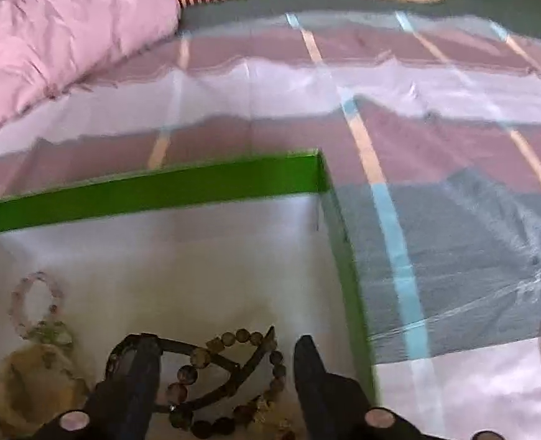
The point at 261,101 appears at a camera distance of 17.0 inches.
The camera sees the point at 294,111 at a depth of 16.2 inches.
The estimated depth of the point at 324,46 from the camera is 21.4 inches.
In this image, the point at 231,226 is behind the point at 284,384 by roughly 2.7 inches.
